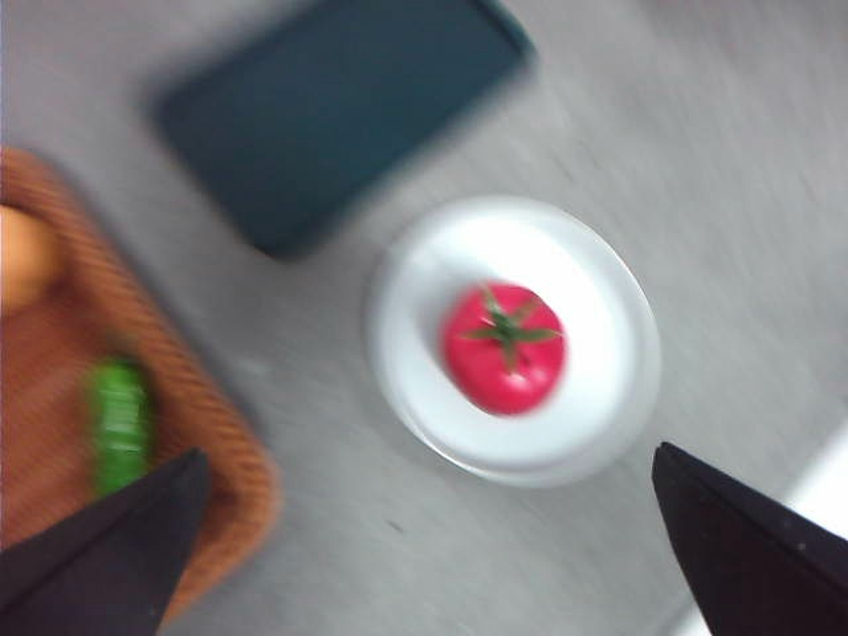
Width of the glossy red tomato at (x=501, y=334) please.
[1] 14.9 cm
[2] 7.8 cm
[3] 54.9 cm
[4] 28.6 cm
2
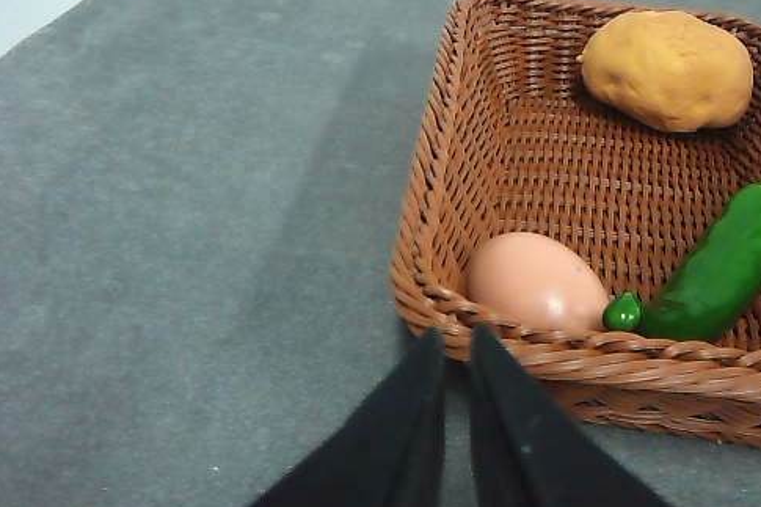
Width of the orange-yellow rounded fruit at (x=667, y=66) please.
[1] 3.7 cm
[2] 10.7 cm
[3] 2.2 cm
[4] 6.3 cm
4
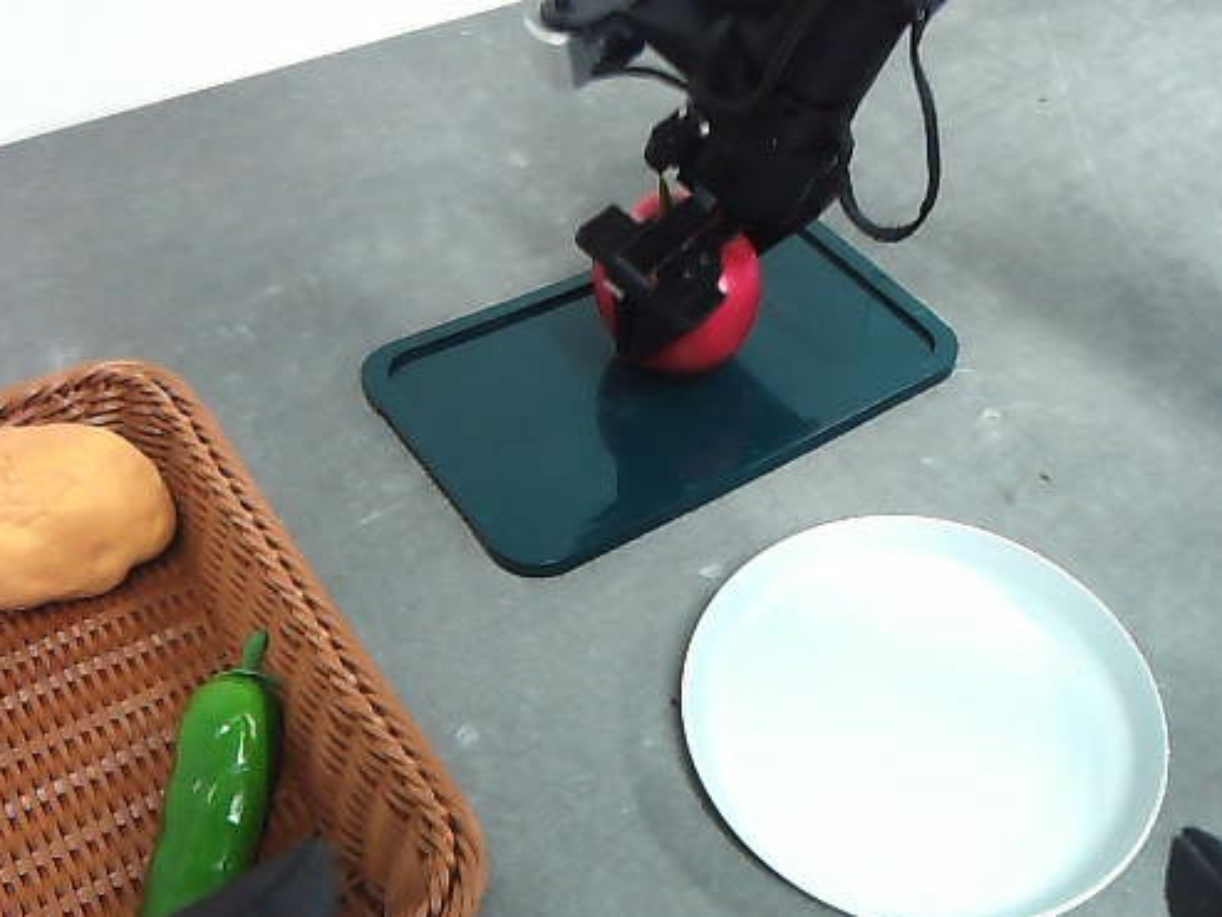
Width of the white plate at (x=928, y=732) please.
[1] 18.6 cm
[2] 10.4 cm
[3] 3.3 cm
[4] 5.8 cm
1
